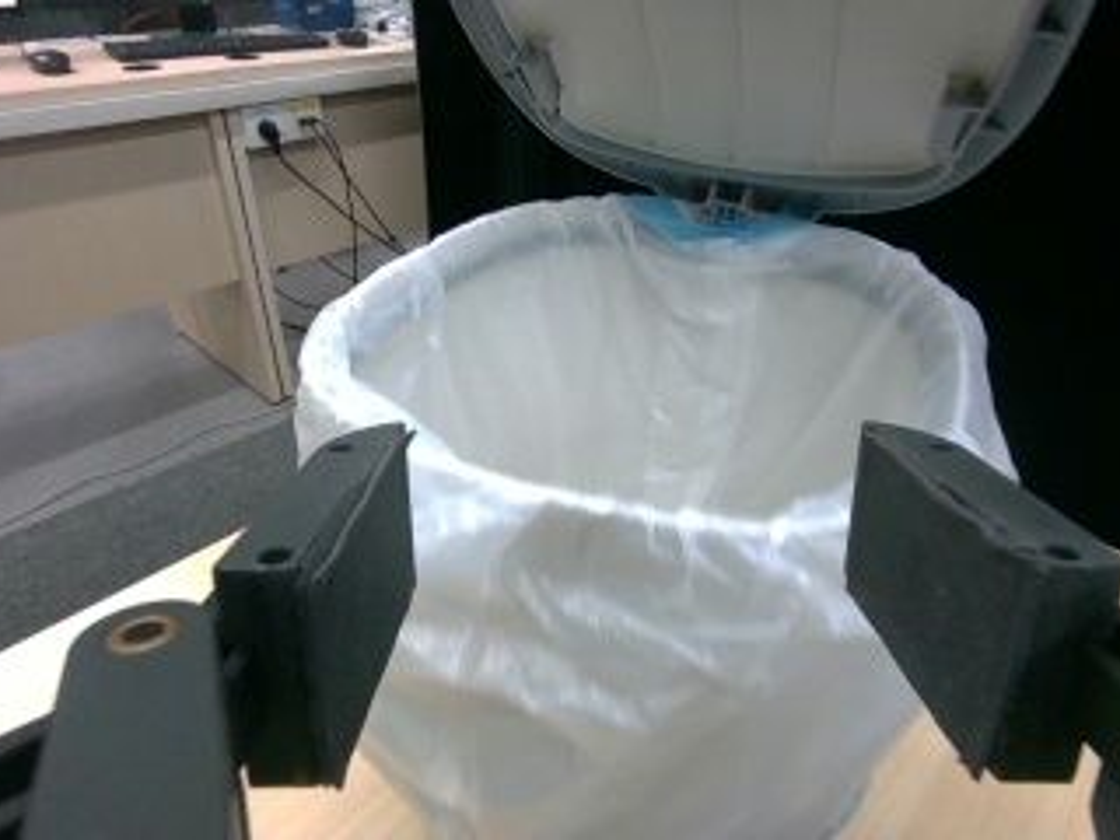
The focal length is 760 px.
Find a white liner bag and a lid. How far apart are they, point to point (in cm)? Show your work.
White liner bag: at (638, 526), depth ≈ 15.8 cm
Lid: at (778, 89), depth ≈ 26.9 cm
Difference in the image plane ≈ 15.2 cm
Depth difference = 26.9 - 15.8 = 11.1 cm
Distance = sqrt(difference in the image plane^2 + depth difference^2) = sqrt(15.2^2 + 11.1^2) = 18.8 cm
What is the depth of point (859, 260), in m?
0.297
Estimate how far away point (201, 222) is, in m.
1.469
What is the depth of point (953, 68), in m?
0.235
